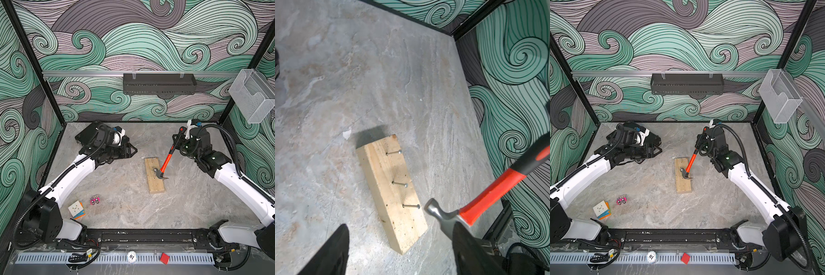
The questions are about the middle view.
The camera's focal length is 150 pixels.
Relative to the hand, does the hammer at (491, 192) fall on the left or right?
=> right
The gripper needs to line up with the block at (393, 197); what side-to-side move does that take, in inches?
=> left by 0.5
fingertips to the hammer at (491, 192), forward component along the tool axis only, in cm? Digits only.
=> 9.4
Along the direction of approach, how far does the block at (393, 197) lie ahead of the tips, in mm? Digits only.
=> 152
